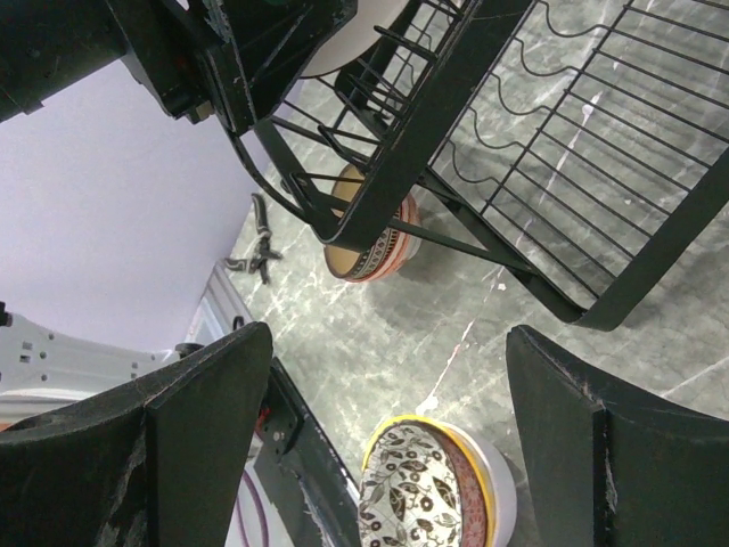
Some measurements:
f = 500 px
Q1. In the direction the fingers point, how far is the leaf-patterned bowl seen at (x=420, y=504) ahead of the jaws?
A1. 1 inch

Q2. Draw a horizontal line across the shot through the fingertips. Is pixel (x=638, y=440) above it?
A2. no

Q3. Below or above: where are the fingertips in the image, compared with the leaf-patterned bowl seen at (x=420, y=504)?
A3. above

